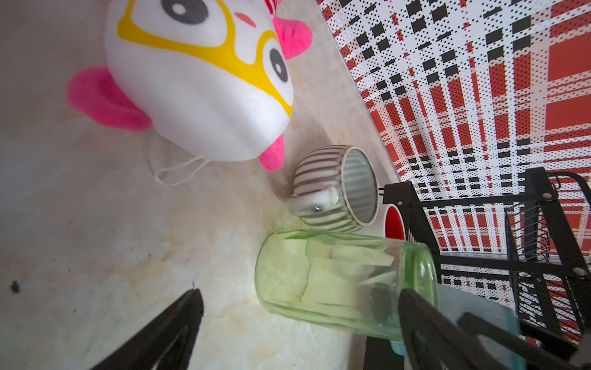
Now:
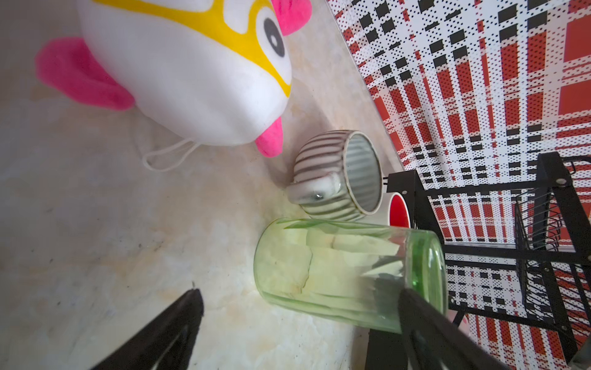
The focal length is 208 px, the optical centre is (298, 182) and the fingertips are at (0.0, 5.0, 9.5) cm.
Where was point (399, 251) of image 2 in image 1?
[393, 262]
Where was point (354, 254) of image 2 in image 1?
[351, 264]
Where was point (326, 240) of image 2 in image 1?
[324, 250]
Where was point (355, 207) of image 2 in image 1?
[352, 219]
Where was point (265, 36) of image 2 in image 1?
[271, 65]
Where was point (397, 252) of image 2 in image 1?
[392, 263]
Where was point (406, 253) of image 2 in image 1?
[399, 264]
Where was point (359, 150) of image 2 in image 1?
[356, 163]
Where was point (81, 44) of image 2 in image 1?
[106, 74]
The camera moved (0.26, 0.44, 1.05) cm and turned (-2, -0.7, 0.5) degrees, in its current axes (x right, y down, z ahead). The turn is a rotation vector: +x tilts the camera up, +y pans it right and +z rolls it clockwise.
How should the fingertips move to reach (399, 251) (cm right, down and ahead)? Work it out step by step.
Same point in image 1: (393, 262)
Lens distortion: small
Without the rotation = (393, 262) rotated by (2, 0.7, -0.5) degrees = (396, 253)
Disparity in x = 396 - 399 = -3 px, too small to triangulate
Depth by eye: about 12.6 cm
Right of the camera: about 6.1 cm
Down from the camera: about 3.9 cm
Offset = (right, down, depth) - fingertips = (6.1, 3.9, 12.6) - (0.0, 5.0, 9.5) = (6.1, -1.1, 3.1) cm
If I closed now, would that point be between the fingertips? no
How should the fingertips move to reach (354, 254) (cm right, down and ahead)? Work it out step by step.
Same point in image 1: (351, 264)
Lens distortion: small
Without the rotation = (351, 264) rotated by (2, 0.7, -0.5) degrees = (354, 255)
Disparity in y = 255 - 254 = 1 px, too small to triangulate
Depth by eye: about 14.0 cm
Right of the camera: about 3.7 cm
Down from the camera: about 4.5 cm
Offset = (right, down, depth) - fingertips = (3.7, 4.5, 14.0) - (0.0, 5.0, 9.5) = (3.7, -0.5, 4.5) cm
If I closed now, would that point be between the fingertips? no
